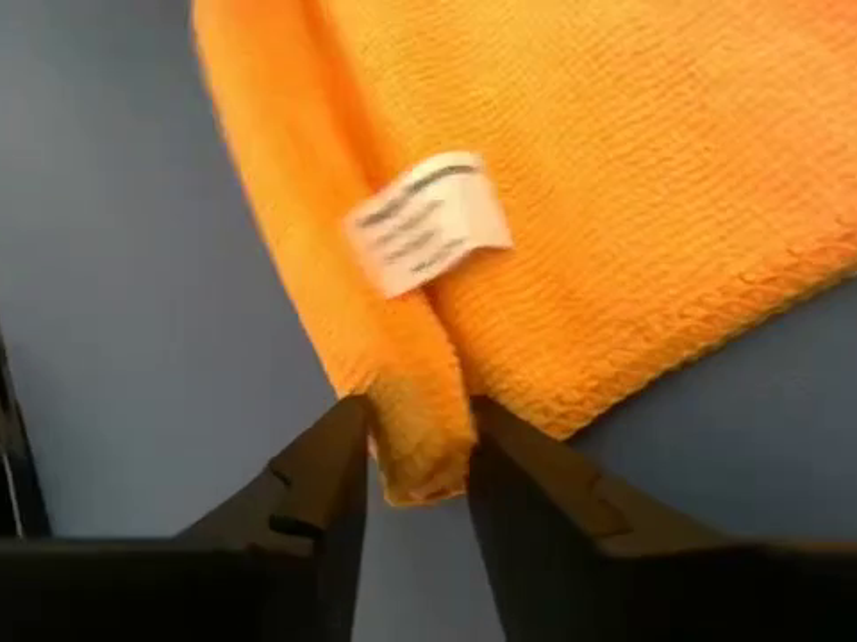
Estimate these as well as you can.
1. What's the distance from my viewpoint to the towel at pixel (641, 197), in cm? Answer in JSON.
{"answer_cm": 9.5}
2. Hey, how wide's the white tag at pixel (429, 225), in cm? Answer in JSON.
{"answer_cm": 2.8}
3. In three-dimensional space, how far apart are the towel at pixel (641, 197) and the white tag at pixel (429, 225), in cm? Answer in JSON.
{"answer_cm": 3.6}
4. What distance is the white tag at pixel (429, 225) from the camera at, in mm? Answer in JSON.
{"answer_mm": 106}
